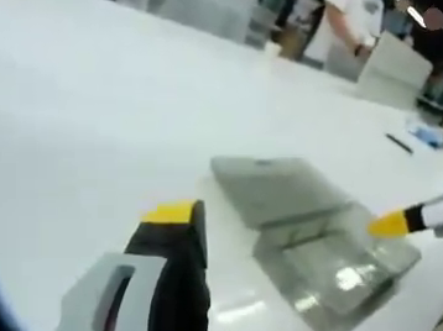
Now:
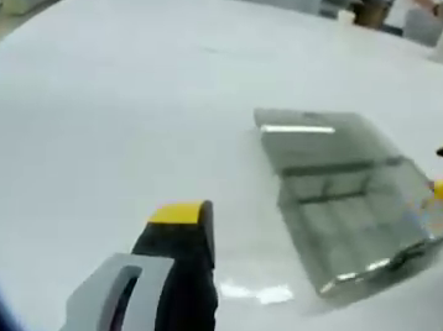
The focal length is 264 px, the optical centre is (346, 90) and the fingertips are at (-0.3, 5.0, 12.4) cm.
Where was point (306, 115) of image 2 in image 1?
[258, 163]
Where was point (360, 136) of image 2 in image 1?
[314, 185]
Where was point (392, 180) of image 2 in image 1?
[347, 223]
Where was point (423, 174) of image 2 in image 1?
[374, 216]
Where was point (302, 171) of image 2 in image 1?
[274, 223]
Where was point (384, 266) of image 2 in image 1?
[360, 298]
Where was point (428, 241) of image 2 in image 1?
[391, 274]
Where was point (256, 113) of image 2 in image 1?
[214, 161]
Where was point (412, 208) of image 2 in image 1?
[368, 245]
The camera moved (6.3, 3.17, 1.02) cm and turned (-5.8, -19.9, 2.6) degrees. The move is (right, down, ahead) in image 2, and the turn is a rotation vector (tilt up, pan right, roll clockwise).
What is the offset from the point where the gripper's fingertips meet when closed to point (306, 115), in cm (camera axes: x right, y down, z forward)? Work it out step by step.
Match in image 1: (258, 163)
Lens distortion: too large to triangulate
Depth ≈ 35.8 cm
Right of the camera = (x - centre x) · depth / focal length = (306 - 346) · 35.8 / 264 = -5.4 cm
Down from the camera = (y - centre y) · depth / focal length = (115 - 90) · 35.8 / 264 = 3.4 cm
Offset = (right, down, depth) - fingertips = (-5.4, 3.4, 35.8) - (-0.3, 5.0, 12.4) = (-5.1, -1.6, 23.4) cm
Would closing now pinch that exact spot? no
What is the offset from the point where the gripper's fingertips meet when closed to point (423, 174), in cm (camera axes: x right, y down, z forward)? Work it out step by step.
Match in image 1: (374, 216)
Lens distortion: noticeable, but triangulation still works here
Corrected for the turn = (374, 216) rotated by (5.8, 19.9, -2.6) degrees = (477, 192)
Disparity in x = 477 - 423 = 54 px
Pixels from centre = 477 - 346 = 131 px
Depth = (focal length · move right - pixels from centre · move ahead) / disparity = (264 · 6.3 - 131 · 1.02) / 54 = (1663.2 - 133.62) / 54 = 1529.58 / 54 = 28.3 cm
Right of the camera ≈ 8.9 cm
Down from the camera ≈ 9.7 cm
Offset = (right, down, depth) - fingertips = (8.9, 9.7, 28.3) - (-0.3, 5.0, 12.4) = (9.2, 4.7, 15.9) cm
Would closing now pinch that exact spot? no
